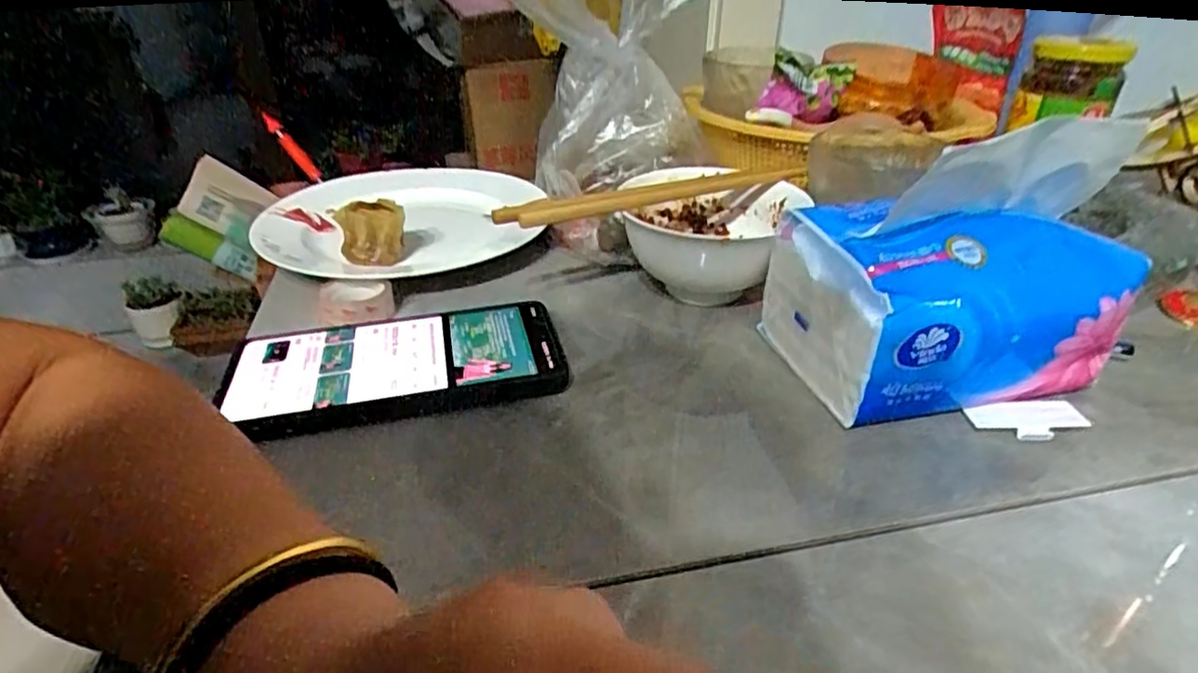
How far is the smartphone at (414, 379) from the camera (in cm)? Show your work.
Edges: (214, 394), (562, 345)
Real size across the line of sight ≈ 18.0 cm
Apparent size = √((562 - 214)² + (394 - 345)²) = 351 px
Focal length ≈ 640 px
Distance = focal length · real size / apparent size = 640 · 18.0 / 351 = 32.8 cm
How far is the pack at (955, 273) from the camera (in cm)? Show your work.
Edges: (758, 324), (1152, 261)
Real size across the line of sight ≈ 19.4 cm
Apparent size = √((1152 - 758)² + (324 - 261)²) = 399 px
Distance = focal length · real size / apparent size = 640 · 19.4 / 399 = 31.1 cm
